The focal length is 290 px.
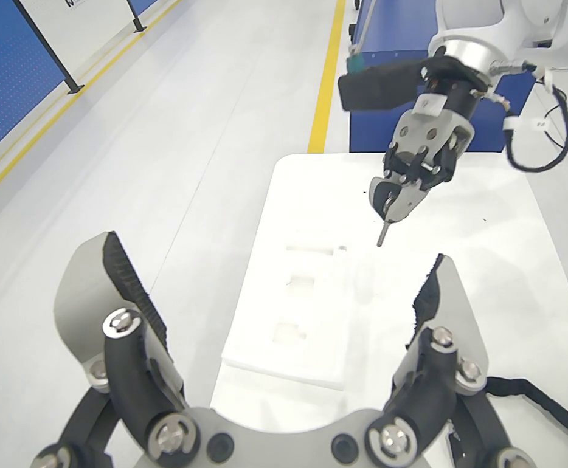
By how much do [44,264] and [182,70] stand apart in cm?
205.9

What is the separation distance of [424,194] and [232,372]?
407 millimetres

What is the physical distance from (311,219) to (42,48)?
10.665ft

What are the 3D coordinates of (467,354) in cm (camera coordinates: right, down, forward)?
(5.4, 3.5, 8.3)

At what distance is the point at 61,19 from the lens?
102.79 inches

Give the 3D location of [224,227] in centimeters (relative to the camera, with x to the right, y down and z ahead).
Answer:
(-29.9, -3.2, 148.0)

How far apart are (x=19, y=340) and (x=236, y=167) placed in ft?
4.492

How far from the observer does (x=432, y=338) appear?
0.085m

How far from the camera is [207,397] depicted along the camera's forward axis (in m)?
1.011

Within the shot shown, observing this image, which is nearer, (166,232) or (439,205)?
(439,205)

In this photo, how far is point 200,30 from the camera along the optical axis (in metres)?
3.238

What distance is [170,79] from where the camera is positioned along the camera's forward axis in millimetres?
2600

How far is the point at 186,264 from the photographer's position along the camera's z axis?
1.380m

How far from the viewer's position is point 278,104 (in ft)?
6.819

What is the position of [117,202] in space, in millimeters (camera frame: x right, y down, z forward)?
(-997, -191, 1732)

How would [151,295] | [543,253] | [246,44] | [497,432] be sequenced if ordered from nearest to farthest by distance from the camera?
1. [497,432]
2. [543,253]
3. [151,295]
4. [246,44]

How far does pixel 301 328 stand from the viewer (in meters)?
0.485

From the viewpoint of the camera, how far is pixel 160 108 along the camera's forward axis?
2.318 m

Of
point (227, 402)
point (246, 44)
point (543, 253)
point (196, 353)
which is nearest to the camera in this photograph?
point (227, 402)

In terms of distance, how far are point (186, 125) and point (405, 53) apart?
70.93 inches

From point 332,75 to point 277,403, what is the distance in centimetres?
231.7

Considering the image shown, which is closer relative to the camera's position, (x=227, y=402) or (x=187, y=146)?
(x=227, y=402)
